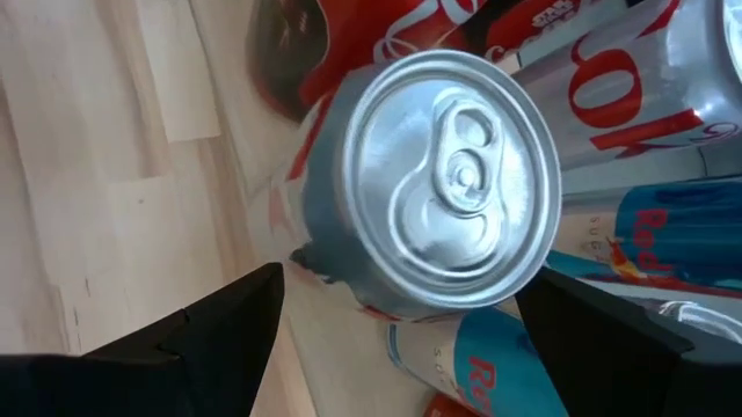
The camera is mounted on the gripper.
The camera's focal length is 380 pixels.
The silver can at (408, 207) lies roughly 1.7 inches from the fingertips.
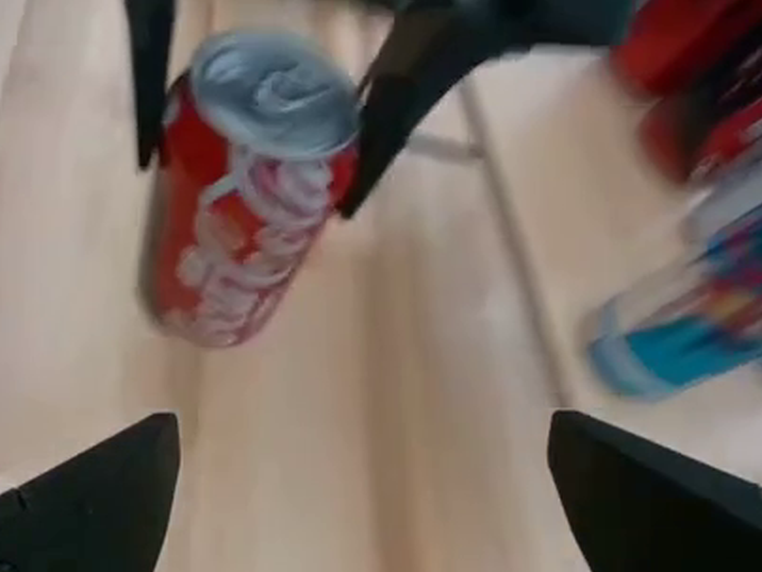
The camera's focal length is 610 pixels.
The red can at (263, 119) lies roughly 4.3 inches from the fingertips.
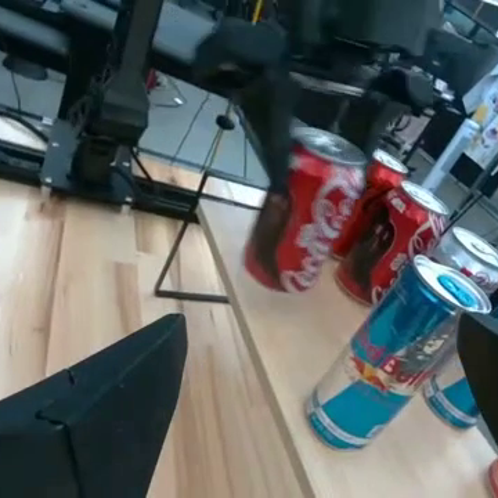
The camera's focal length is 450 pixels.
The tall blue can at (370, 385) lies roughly 7.1 inches from the fingertips.
